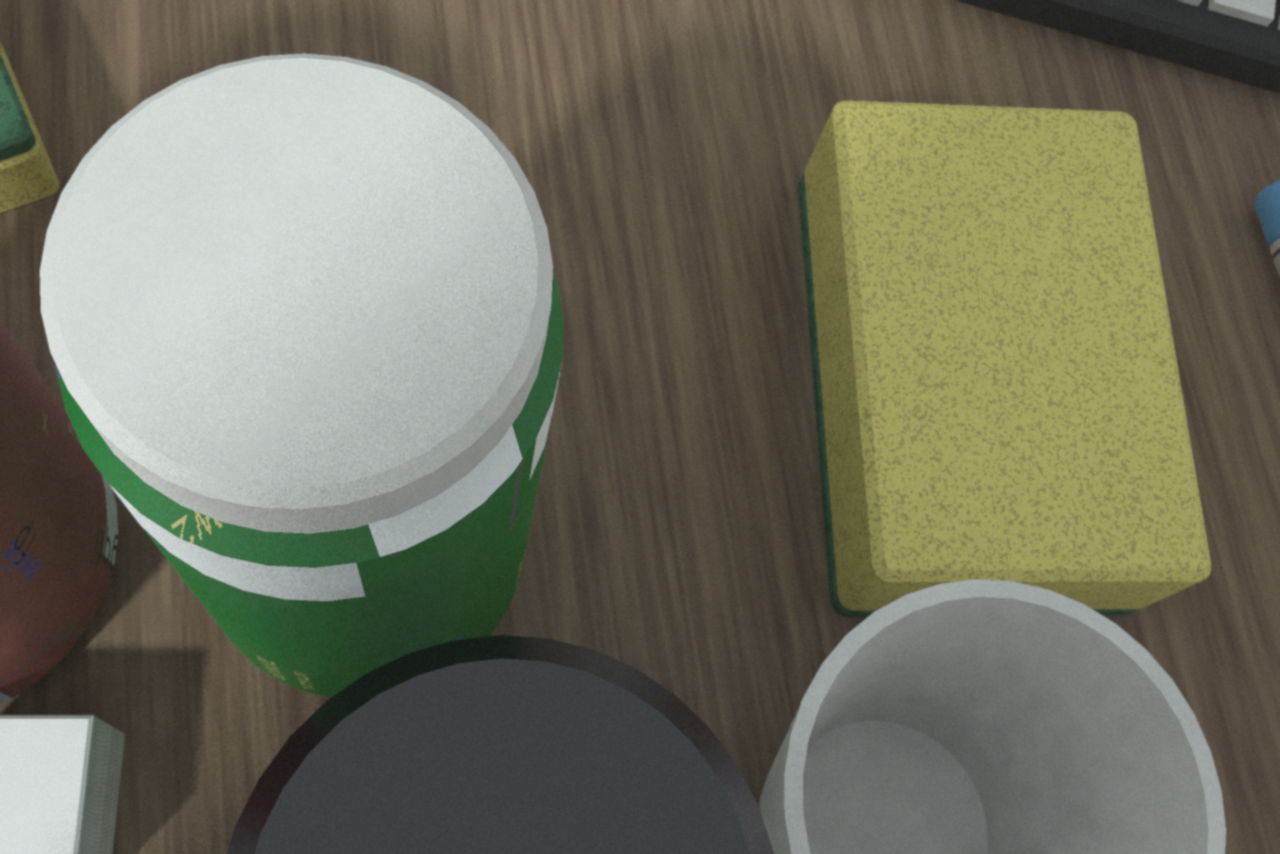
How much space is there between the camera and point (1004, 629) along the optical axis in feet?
0.825

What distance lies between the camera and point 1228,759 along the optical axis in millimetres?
314

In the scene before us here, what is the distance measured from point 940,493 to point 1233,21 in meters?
0.169

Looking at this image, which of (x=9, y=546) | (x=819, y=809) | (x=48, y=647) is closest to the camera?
(x=9, y=546)

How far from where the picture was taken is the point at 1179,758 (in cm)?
23.8

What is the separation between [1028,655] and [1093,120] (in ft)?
0.435

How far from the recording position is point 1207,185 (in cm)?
36.4

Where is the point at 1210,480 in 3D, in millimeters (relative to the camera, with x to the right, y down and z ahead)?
(136, 13, 336)

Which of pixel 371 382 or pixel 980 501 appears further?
pixel 980 501

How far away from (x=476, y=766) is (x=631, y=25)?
0.227 m

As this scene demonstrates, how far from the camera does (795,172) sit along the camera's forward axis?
1.149ft

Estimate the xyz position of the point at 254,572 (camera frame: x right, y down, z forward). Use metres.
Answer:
(-0.051, 0.019, 0.188)

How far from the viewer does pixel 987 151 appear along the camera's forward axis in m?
0.315

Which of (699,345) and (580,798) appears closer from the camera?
(580,798)

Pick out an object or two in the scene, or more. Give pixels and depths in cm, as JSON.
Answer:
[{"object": "jar", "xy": [312, 354], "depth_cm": 17.2}]

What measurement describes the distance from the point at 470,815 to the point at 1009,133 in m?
0.206

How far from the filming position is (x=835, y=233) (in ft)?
1.025

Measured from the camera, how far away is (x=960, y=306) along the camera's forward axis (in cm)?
30.1
